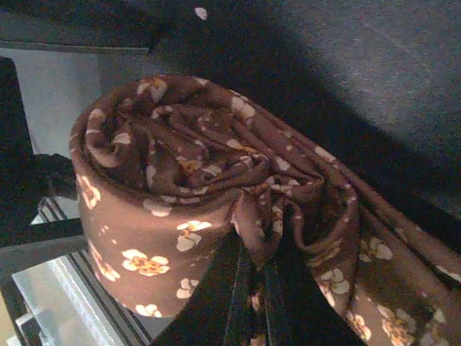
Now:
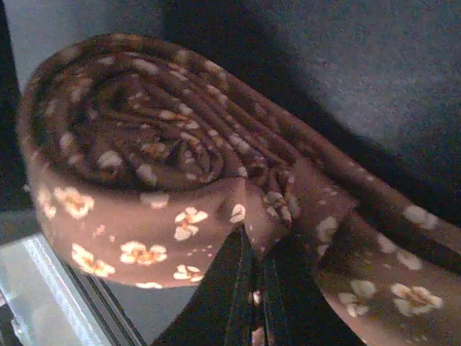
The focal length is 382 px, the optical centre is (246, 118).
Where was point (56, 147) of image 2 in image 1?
moved
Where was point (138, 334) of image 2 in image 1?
[151, 340]
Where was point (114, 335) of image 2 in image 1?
[130, 343]
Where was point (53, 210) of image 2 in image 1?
moved
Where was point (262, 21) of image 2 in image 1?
[206, 43]
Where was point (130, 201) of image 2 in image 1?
moved
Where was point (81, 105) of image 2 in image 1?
moved
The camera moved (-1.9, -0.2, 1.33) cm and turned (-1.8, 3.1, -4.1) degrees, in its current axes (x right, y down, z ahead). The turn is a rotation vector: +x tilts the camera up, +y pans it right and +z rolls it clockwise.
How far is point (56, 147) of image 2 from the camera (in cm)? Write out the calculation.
In image 1: it moved, so can't triangulate
Estimated depth ≈ 8.7 cm
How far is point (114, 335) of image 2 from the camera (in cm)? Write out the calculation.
In image 1: (130, 343)
Lens distortion: small
Without the rotation = (130, 343) rotated by (1.8, -3.1, 4.1) degrees = (94, 322)
Parallax in x = 94 − 114 = -20 px
Pixels from centre = 94 − 246 = -152 px
Depth = (focal length × move right − pixels from centre × move ahead) / parallax = (382 × (-1.9) − (-152) × 1.33) / (-20) = (-725.8 − (-202.16)) / (-20) = -523.64 / (-20) = 26.2 cm
